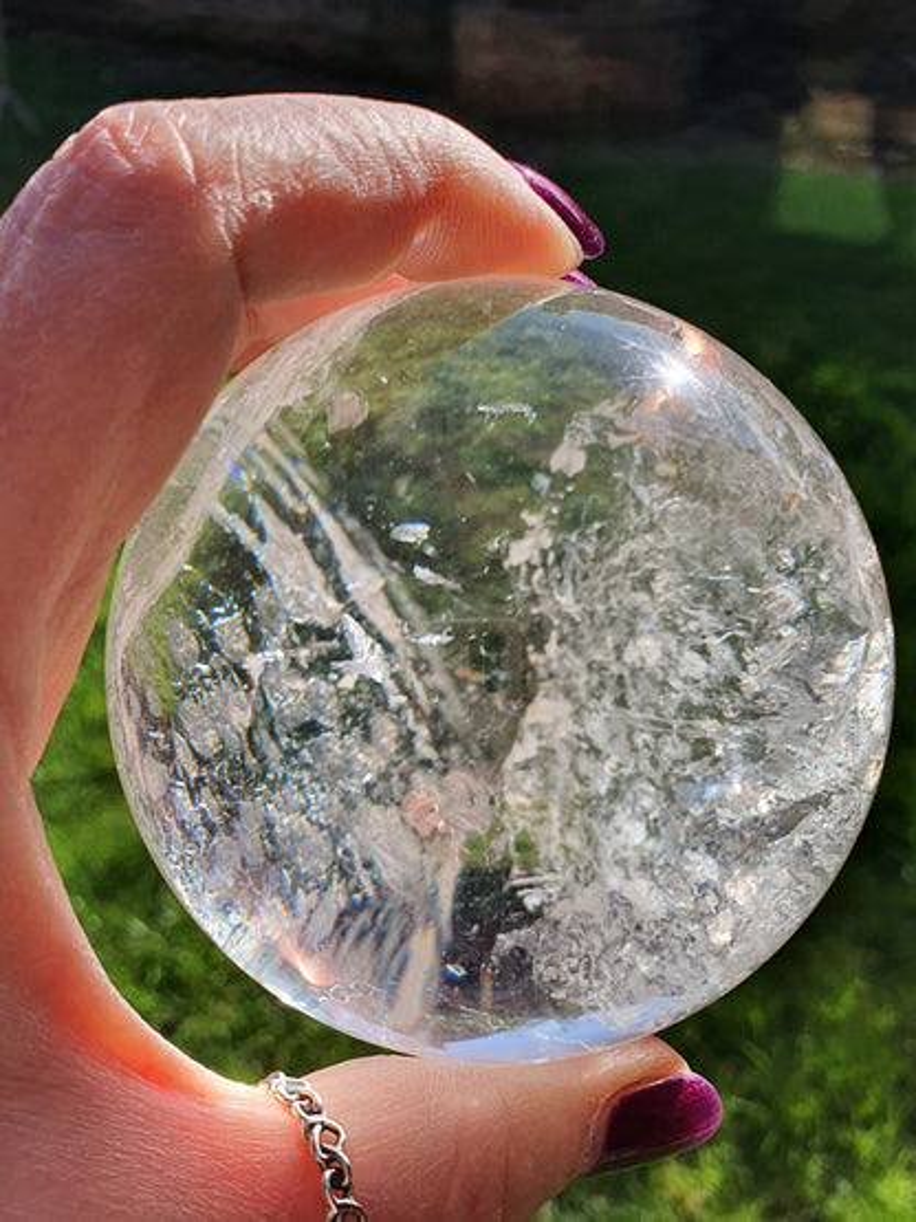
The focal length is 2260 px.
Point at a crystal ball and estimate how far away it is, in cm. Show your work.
Pixel: (498, 668)
Edges: (188, 906), (815, 437)
Span in pixels = √((815 − 188)² + (906 − 437)²) = 783 px
Actual span ≈ 7.4 cm
Depth = focal length × actual span / span in pixels = 2260 × 7.4 / 783 = 21.4 cm
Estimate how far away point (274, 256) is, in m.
0.211
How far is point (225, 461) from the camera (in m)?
0.222
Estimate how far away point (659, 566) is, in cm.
21.1
